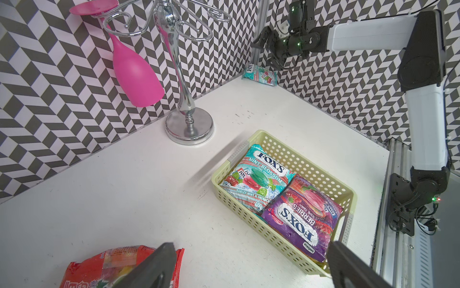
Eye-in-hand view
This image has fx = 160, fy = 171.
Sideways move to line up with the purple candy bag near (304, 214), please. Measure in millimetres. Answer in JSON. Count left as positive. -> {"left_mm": -131}
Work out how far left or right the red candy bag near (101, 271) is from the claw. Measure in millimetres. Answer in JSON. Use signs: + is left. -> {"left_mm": 226}
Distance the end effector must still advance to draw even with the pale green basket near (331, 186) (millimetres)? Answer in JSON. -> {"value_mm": 274}
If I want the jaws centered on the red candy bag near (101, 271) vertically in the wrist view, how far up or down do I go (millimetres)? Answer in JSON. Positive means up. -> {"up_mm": -183}
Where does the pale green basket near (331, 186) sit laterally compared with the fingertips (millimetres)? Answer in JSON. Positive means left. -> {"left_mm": -229}
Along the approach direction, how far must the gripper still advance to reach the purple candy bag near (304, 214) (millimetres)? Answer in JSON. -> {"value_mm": 189}
